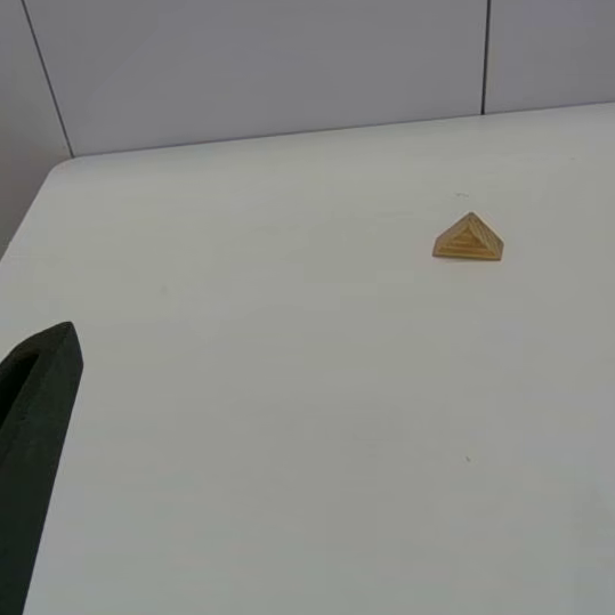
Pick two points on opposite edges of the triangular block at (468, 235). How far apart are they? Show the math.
Actual span ≈ 4.1 cm
Endpoints: (440, 234), (500, 238)
Span in the image = √((500 − 440)² + (238 − 234)²) = 60 px
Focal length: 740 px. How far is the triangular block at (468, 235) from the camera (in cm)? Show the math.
Depth = focal length × actual span / span in the image = 740 × 4.1 / 60 = 50.6 cm
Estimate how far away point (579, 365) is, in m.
0.427
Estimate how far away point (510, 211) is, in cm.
56.7
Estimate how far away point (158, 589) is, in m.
0.337
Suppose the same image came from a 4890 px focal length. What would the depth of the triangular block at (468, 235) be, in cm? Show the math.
Depth = focal length × actual span / span in the image = 4890 × 4.1 / 60 = 334.1 cm
